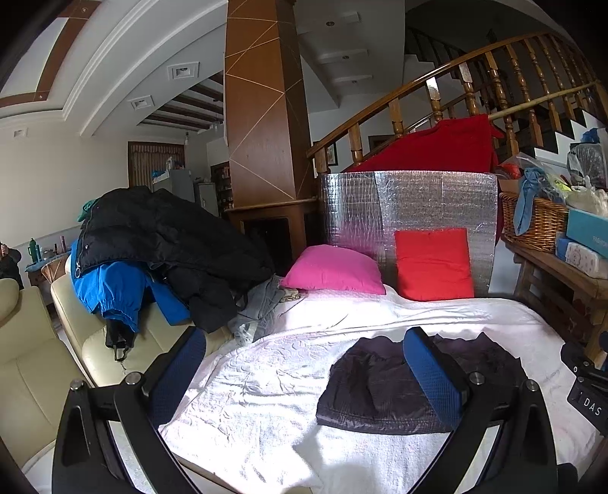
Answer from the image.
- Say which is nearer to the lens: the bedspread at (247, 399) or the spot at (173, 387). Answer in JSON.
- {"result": "spot at (173, 387)"}
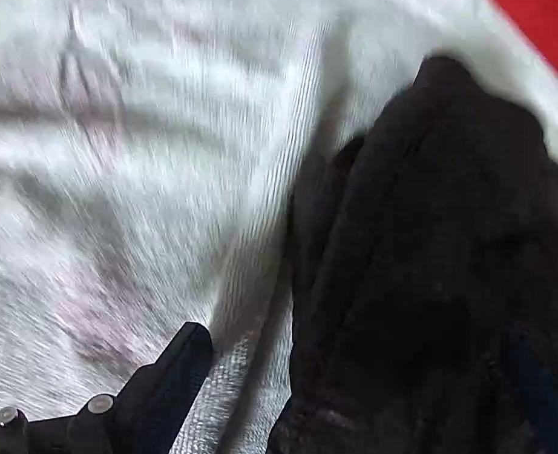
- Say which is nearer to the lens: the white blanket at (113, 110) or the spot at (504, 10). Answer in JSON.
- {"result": "white blanket at (113, 110)"}
